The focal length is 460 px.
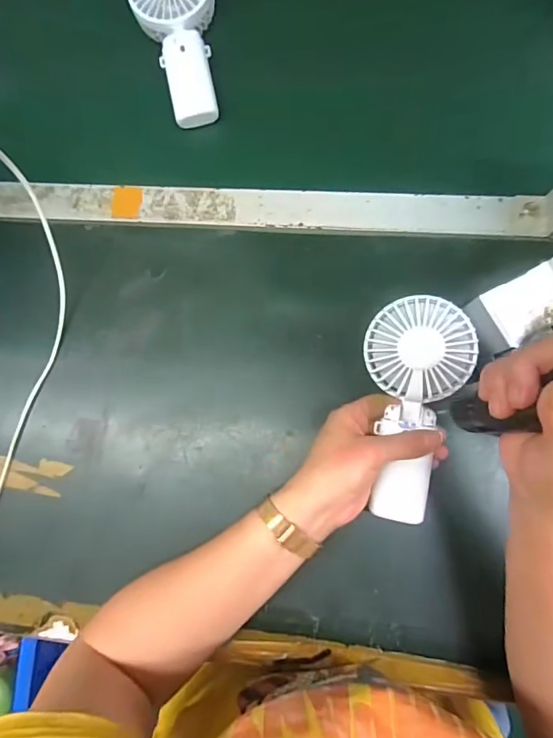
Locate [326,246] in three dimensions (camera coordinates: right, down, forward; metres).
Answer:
(0.047, -0.116, 0.433)

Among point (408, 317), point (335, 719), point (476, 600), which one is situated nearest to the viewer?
point (335, 719)

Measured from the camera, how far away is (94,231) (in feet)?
1.479

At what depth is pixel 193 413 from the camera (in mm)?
430

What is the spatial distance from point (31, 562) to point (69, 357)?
0.192 m

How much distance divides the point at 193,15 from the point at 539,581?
57.9 cm

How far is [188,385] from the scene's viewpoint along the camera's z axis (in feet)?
1.422

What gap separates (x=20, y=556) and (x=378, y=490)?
1.086 feet

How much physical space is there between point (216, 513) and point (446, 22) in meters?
0.745

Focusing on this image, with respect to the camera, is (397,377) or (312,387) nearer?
(397,377)

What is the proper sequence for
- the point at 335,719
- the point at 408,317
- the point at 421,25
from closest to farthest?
1. the point at 335,719
2. the point at 408,317
3. the point at 421,25

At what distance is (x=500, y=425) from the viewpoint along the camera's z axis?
299 mm

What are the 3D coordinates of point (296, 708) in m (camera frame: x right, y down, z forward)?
(0.012, 0.200, 0.270)

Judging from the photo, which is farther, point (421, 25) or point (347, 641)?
point (421, 25)

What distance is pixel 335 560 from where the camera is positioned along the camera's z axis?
1.338ft

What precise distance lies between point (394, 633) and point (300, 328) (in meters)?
0.280

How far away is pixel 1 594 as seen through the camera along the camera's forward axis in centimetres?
41.0

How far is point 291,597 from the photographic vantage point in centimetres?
40.0

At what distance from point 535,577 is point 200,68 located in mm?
523

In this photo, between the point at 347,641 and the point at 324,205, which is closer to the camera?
the point at 347,641

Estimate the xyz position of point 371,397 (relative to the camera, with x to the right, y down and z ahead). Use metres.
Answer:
(0.082, 0.025, 0.399)

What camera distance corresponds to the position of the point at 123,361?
0.437 m

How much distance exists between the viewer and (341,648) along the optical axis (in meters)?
0.394
